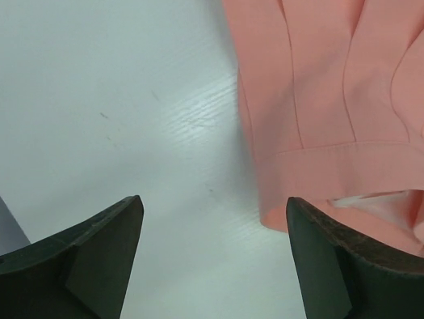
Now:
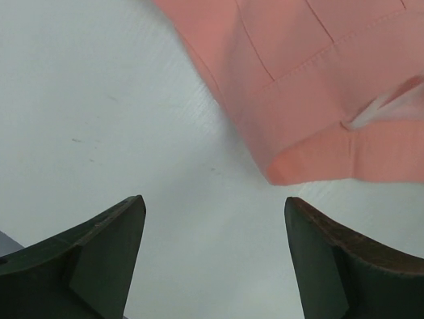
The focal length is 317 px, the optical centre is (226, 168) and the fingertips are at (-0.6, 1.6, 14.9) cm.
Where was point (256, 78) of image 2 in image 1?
[289, 138]
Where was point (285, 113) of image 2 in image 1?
[302, 175]
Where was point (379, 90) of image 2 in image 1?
[374, 190]
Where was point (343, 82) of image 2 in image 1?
[351, 172]
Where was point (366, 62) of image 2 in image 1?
[372, 165]
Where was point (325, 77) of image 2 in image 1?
[341, 163]
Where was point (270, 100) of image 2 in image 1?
[294, 160]
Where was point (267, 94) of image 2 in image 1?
[294, 155]
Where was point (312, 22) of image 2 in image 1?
[345, 119]
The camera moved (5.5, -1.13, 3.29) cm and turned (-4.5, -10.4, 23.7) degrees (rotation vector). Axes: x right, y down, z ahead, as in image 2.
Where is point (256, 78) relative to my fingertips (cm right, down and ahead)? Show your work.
Match in image 1: (289, 138)
Lens distortion: small
Corrected for the turn = (289, 138) rotated by (4.5, 10.4, -23.7) degrees = (327, 74)
Shift in x = 327 - 256 = 71 px
Pixels from centre = 327 - 226 = 101 px
Depth = (focal length × move right - pixels from centre × move ahead) / shift = (317 × 5.5 - 101 × 3.29) / 71 = (1743.5 - 332.29) / 71 = 1411.21 / 71 = 19.9 cm
Right of the camera = (x - centre x) × depth / focal length = (256 - 226) × 19.9 / 317 = 1.9 cm
Down from the camera = (y - centre y) × depth / focal length = (78 - 168) × 19.9 / 317 = -5.6 cm
From the fingertips = (right, down, depth) - fingertips = (1.9, -5.6, 19.9) - (-0.6, 1.6, 14.9) = (2.5, -7.2, 5.0) cm
Would closing now pinch that exact spot? no
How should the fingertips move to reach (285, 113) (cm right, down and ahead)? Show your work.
Match in image 1: (302, 175)
Lens distortion: small
Corrected for the turn = (302, 175) rotated by (4.5, 10.4, -23.7) degrees = (356, 105)
Shift in x = 356 - 285 = 71 px
Pixels from centre = 356 - 226 = 130 px
Depth = (focal length × move right - pixels from centre × move ahead) / shift = (317 × 5.5 - 130 × 3.29) / 71 = (1743.5 - 427.7) / 71 = 1315.8 / 71 = 18.5 cm
Right of the camera = (x - centre x) × depth / focal length = (285 - 226) × 18.5 / 317 = 3.4 cm
Down from the camera = (y - centre y) × depth / focal length = (113 - 168) × 18.5 / 317 = -3.2 cm
From the fingertips = (right, down, depth) - fingertips = (3.4, -3.2, 18.5) - (-0.6, 1.6, 14.9) = (4.0, -4.8, 3.6) cm
Would closing now pinch that exact spot? no
